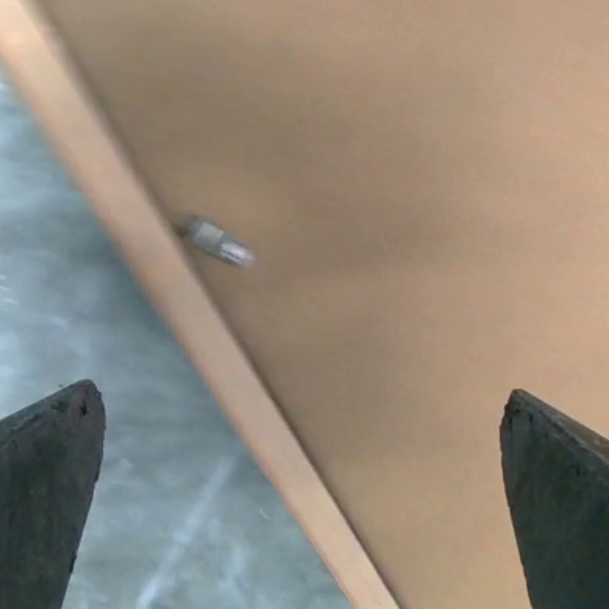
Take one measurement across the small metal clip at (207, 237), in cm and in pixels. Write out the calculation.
True size: about 2.4 cm
Opposite edges: (185, 222), (250, 265)
Size in the image = sqrt((250 - 185)^2 + (265 - 222)^2) = 78 px
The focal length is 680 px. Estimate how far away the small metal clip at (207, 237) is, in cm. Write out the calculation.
Depth = focal length * true size / size in the image = 680 * 2.4 / 78 = 20.9 cm
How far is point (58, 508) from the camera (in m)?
0.12
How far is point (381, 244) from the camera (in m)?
0.22
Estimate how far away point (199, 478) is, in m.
0.24
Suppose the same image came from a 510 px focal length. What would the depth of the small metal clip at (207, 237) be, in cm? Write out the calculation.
Depth = focal length * true size / size in the image = 510 * 2.4 / 78 = 15.7 cm
